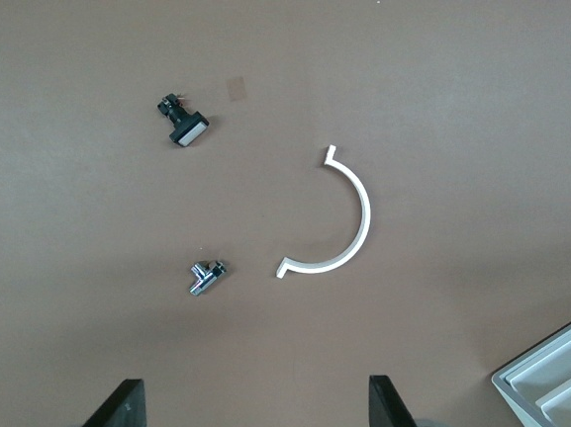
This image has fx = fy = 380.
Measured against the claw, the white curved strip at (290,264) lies right.
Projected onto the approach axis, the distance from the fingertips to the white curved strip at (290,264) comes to 37 centimeters.
